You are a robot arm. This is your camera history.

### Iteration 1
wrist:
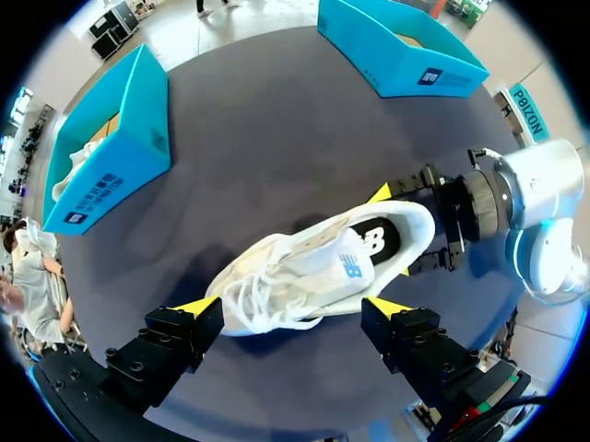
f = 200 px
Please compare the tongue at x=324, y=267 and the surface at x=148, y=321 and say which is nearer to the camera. In the depth comparison of the tongue at x=324, y=267 and the surface at x=148, y=321, the closer one is the surface at x=148, y=321.

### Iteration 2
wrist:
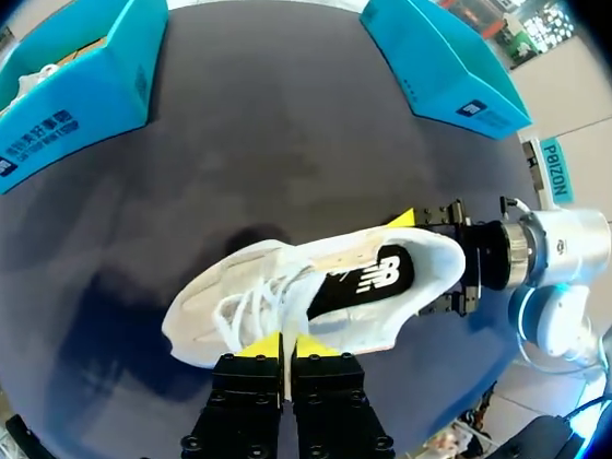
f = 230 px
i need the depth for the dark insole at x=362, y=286 The dark insole at x=362, y=286 has a depth from the camera of 22.8 cm.
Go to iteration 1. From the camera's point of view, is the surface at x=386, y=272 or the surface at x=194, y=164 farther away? Looking at the surface at x=194, y=164 and the surface at x=386, y=272, the one further back is the surface at x=194, y=164.
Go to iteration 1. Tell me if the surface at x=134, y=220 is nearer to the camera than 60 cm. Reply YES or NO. YES

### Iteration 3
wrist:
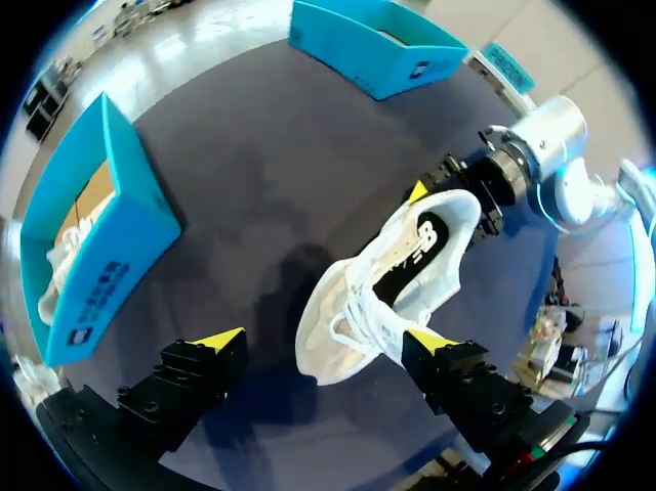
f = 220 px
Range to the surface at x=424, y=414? Measured from the camera, the surface at x=424, y=414 is 27.0 cm away.
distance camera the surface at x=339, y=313 The distance from the camera to the surface at x=339, y=313 is 21.2 cm.
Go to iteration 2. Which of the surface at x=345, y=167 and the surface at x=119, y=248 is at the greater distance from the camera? Out of the surface at x=345, y=167 and the surface at x=119, y=248, the one further from the camera is the surface at x=345, y=167.
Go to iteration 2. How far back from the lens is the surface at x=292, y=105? From the lens, the surface at x=292, y=105 is about 27.5 cm away.
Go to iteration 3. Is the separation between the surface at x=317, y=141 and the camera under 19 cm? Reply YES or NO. NO
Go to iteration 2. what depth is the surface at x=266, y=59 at Looking through the camera, the surface at x=266, y=59 is about 27.5 cm away.
